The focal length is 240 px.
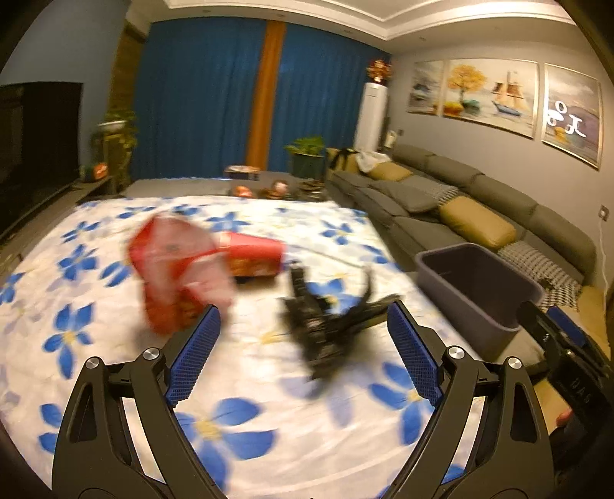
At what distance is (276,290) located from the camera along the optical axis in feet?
1.035

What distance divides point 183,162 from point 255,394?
332.2 centimetres

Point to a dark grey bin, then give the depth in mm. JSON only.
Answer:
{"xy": [476, 284], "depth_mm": 432}

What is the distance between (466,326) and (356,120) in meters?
3.520

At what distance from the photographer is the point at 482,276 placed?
1.374 feet

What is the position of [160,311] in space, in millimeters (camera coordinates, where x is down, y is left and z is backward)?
(69, 147, -200)

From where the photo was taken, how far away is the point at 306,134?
306.2 centimetres

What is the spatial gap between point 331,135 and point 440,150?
160.3 cm

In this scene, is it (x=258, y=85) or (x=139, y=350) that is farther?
(x=258, y=85)

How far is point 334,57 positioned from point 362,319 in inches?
143.25

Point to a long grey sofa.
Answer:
[505,193]

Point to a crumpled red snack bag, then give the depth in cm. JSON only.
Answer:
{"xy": [173, 269], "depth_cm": 17.9}

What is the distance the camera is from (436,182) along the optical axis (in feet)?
6.258

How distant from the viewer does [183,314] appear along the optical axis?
216 millimetres

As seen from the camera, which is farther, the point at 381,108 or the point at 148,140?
the point at 381,108

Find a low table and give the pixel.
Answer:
(268,184)

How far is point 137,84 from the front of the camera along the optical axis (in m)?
2.003

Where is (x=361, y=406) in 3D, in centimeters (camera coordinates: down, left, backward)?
(15.5, -5.5, -17.9)

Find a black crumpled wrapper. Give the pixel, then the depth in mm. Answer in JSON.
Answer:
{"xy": [325, 318], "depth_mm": 235}

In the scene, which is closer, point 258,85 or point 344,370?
point 344,370

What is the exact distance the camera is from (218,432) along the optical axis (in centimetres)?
13.7

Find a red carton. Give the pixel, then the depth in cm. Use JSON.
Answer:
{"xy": [256, 255], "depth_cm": 30.2}

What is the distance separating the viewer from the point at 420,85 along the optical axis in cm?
226.5
